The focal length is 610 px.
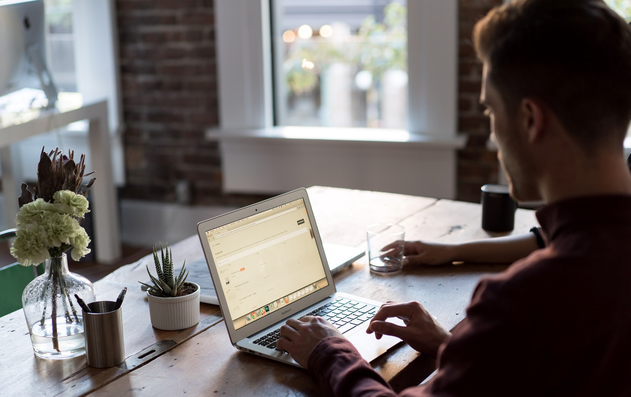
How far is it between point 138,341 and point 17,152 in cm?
261

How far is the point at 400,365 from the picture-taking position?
1.09 meters

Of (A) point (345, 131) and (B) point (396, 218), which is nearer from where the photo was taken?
(B) point (396, 218)

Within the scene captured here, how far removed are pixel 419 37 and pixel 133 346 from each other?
2303mm

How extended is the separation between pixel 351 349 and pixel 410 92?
2272mm

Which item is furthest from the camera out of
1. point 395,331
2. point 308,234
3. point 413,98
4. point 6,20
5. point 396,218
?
point 413,98

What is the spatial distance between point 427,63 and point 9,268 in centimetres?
215

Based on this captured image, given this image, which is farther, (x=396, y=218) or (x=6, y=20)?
(x=6, y=20)

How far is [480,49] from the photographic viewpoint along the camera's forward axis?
2.85 feet

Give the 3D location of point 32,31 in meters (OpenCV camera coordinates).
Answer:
(-1.30, -0.76, 2.79)

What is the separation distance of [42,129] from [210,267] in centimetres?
207

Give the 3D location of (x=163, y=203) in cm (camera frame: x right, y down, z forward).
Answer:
(-93, 3, 375)

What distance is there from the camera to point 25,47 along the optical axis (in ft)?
9.10

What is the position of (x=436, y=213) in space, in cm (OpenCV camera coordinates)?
(40, 5, 202)

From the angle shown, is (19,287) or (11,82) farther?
(11,82)

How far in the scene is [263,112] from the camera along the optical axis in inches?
134

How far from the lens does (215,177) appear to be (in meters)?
3.63

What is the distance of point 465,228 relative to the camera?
185 centimetres

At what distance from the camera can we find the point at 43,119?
283 cm

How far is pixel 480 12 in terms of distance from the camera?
9.55 ft

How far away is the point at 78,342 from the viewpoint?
1127 millimetres

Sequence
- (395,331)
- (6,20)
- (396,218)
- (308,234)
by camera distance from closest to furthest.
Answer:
(395,331), (308,234), (396,218), (6,20)

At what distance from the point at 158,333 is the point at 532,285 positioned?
0.76 metres
